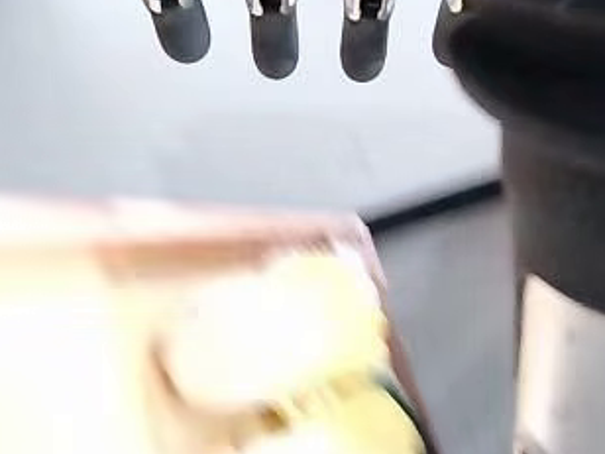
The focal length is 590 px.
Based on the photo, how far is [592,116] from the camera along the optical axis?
0.055 meters

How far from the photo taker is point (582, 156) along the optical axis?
0.190ft

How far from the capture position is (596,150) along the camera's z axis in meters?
0.056

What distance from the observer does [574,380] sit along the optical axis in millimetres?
74

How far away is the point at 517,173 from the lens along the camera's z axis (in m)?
0.068

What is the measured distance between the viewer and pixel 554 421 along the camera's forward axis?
80 mm
